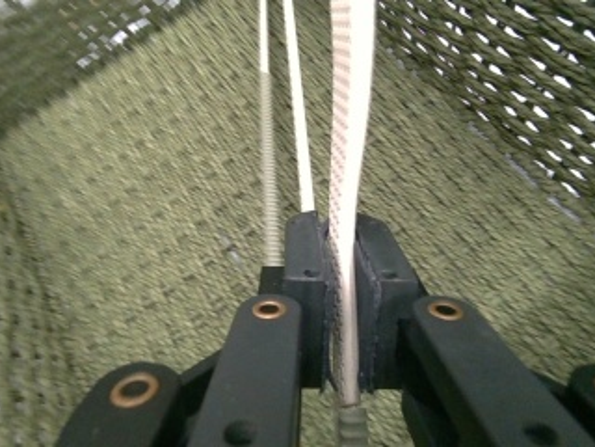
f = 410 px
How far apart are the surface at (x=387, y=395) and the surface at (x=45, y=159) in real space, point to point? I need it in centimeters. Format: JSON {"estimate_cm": 25.7}
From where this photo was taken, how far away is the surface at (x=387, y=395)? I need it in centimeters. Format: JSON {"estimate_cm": 18.2}
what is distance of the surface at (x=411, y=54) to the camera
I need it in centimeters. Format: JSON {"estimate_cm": 23.6}
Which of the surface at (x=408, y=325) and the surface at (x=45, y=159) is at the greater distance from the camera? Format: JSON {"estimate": "surface at (x=45, y=159)"}
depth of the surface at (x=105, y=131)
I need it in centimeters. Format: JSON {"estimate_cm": 26.6}
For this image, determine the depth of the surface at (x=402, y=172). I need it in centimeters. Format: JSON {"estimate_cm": 21.8}
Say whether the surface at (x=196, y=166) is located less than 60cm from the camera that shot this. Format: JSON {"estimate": true}
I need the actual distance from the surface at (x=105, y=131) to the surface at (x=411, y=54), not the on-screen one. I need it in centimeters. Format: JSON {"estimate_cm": 20.1}
